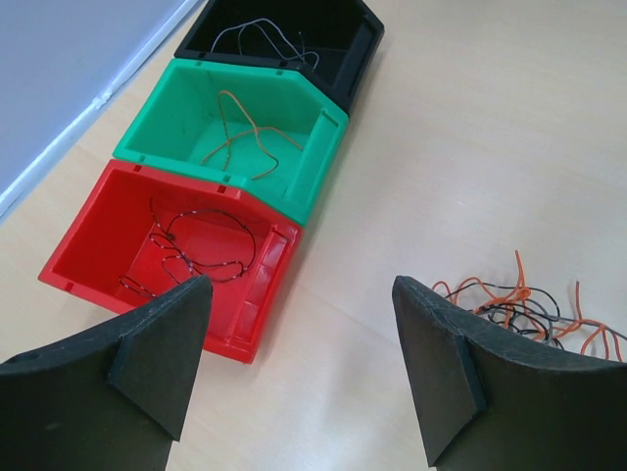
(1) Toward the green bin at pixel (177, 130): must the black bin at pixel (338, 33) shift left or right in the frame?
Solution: left
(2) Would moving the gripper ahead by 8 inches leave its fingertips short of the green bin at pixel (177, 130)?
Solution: yep
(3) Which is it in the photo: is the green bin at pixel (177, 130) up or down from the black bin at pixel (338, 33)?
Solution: down
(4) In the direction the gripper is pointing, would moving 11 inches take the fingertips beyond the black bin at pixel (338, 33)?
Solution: nope
